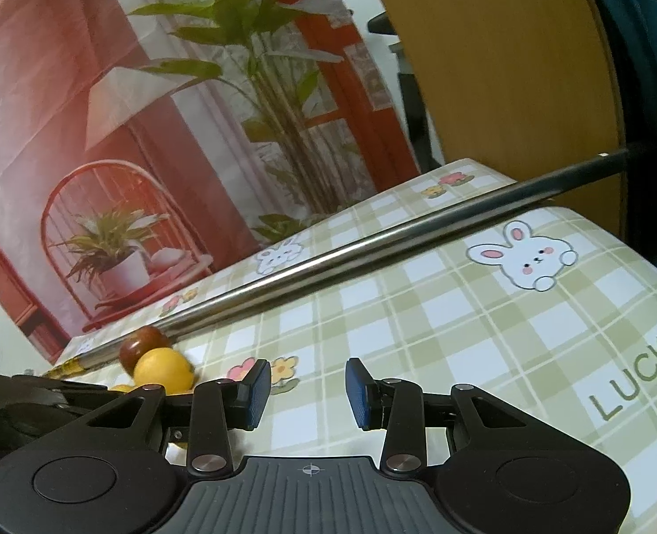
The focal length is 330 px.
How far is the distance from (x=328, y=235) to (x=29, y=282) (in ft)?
2.797

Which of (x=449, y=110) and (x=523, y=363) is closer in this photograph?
(x=523, y=363)

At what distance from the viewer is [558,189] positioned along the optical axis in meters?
0.282

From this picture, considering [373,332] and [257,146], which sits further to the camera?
[257,146]

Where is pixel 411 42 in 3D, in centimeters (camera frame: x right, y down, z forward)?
(12.8, -33.6, 40.4)

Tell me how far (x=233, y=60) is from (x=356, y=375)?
2.058ft

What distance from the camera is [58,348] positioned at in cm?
75.2

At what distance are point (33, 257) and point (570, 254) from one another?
3.448 feet

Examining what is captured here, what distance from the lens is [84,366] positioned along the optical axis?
42.1cm

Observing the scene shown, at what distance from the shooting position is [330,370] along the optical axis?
0.244 m

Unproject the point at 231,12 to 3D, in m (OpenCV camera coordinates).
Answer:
(-0.174, -0.491, 0.477)

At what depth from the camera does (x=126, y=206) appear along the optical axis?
0.624 metres

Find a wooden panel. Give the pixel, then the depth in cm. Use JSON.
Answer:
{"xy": [500, 68], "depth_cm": 32.8}

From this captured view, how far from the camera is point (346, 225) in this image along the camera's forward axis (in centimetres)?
44.3

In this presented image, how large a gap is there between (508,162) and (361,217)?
23.3 cm

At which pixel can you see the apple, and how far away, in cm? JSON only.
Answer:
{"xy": [139, 349], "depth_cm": 30.1}

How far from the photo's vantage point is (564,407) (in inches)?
5.47

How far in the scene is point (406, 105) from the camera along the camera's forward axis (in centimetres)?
83.0
